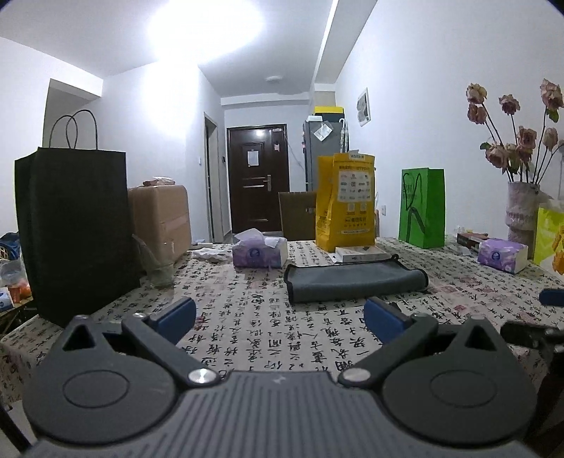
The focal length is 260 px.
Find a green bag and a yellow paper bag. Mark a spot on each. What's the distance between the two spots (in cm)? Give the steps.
Green bag: pixel (422, 214), depth ≈ 79.5 cm
Yellow paper bag: pixel (347, 183), depth ≈ 76.4 cm
Difference in the image plane ≈ 28.7 cm
Depth difference = 79.5 − 76.4 = 3.1 cm
Total distance = √(difference in the image plane² + depth difference²) = √(28.7² + 3.1²) = 28.9 cm
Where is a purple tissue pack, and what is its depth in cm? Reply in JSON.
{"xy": [502, 255], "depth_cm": 50.3}
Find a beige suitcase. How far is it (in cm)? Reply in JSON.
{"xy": [159, 209], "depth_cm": 62.2}
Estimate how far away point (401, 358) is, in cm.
6.4
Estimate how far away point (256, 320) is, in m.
0.42
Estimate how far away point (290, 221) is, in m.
1.53
